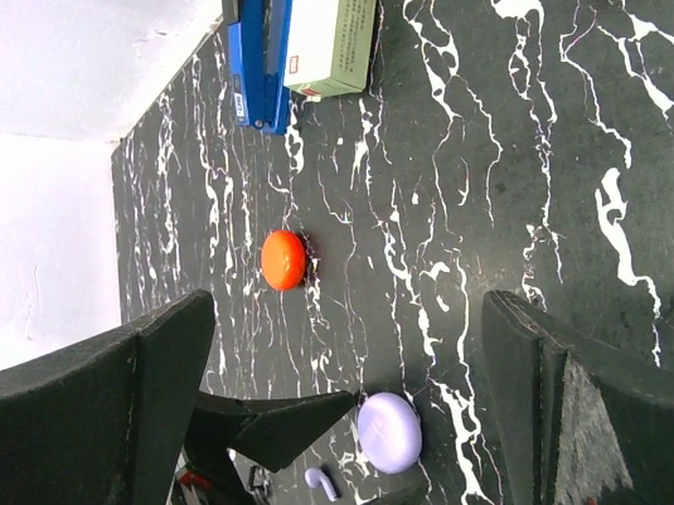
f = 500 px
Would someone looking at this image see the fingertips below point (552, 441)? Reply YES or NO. NO
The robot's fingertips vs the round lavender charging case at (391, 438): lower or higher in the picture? higher
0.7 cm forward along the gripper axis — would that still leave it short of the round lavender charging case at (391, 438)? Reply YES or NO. YES
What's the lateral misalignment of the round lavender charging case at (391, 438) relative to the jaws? right by 1.9 cm
